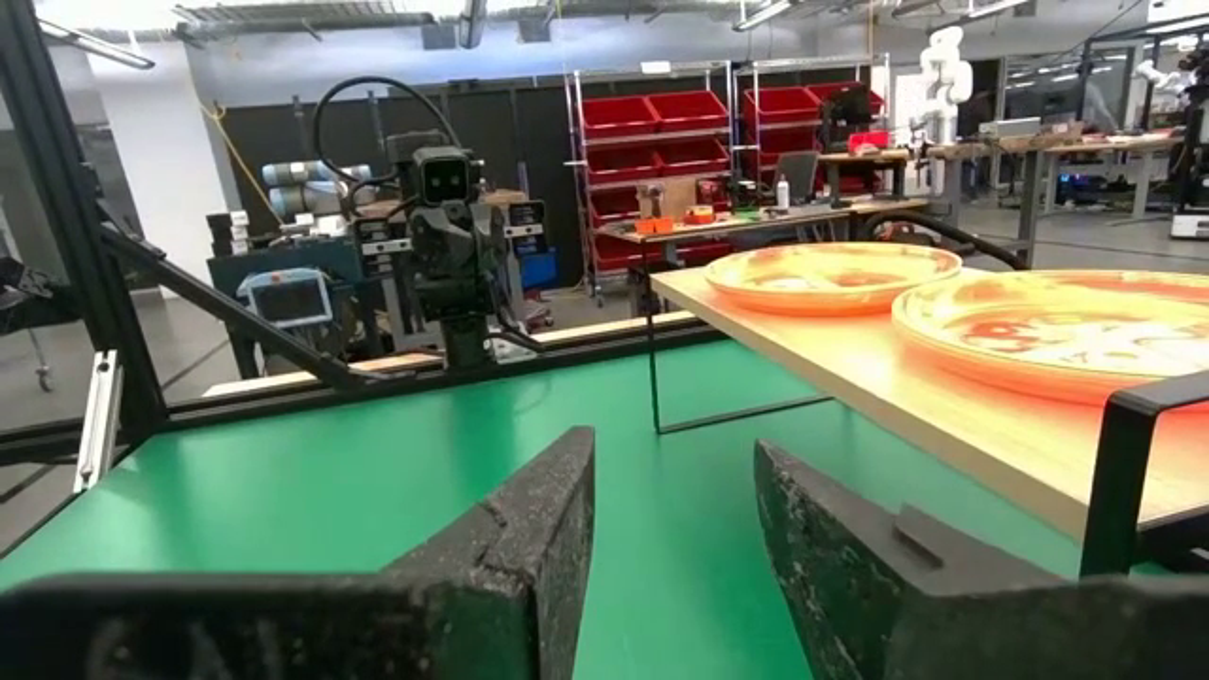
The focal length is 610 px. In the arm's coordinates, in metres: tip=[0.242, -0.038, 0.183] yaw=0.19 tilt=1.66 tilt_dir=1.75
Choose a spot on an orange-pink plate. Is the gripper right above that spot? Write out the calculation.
Orange-pink plate: at (875, 267)
Where the gripper would land: below the image
Gap right in the image ≈ 0.164 m
Gap up in the image ≈ 0.297 m
Image right, in the arm's axes = (cos(yaw), sin(yaw)) = (cos(0.19), sin(0.19)) = (0.982, 0.189)
Image up, in the arm's axes = (-sin(yaw), cos(yaw)) = (-0.189, 0.982)
Move = gap right × image right + gap up × image up = 0.164 × (0.982, 0.189) + 0.297 × (-0.189, 0.982) = (0.105, 0.323) m
Target = tip + move = (0.242, -0.038) + (0.105, 0.323) = (0.347, 0.285) m
Length of the move = √(0.105² + 0.323²) = 0.340 m
Lined up (within 0.02 m)? 0.340 ≥ 0.02, so no
